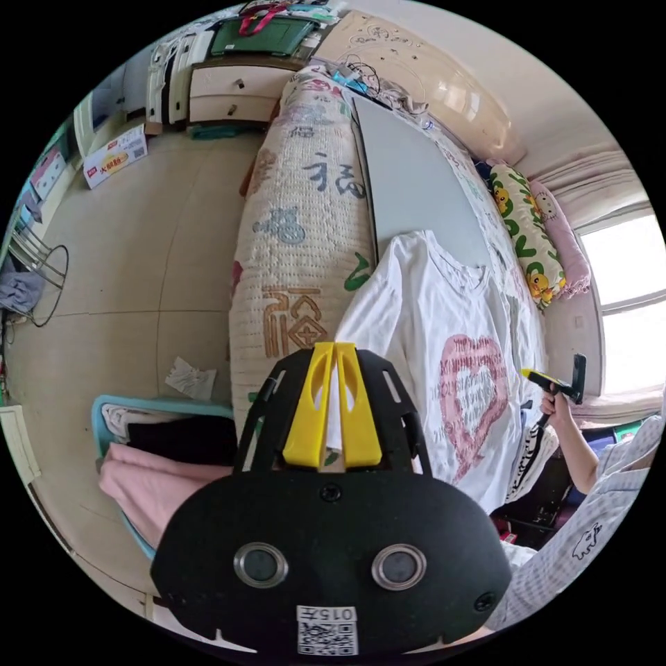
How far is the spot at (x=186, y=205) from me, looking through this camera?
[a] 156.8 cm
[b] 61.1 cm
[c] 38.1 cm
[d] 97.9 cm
[b]
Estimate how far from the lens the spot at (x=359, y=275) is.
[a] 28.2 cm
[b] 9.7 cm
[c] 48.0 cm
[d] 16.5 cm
[a]
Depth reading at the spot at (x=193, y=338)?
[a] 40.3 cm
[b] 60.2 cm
[b]
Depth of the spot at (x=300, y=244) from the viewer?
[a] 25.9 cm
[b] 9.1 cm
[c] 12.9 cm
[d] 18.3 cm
[a]
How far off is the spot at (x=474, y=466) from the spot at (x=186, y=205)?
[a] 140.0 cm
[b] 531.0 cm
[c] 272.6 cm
[a]
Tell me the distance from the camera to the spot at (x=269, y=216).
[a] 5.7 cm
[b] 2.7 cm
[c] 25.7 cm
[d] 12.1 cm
[c]
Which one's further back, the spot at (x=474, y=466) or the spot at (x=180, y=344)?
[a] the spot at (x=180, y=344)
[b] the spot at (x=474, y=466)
[a]
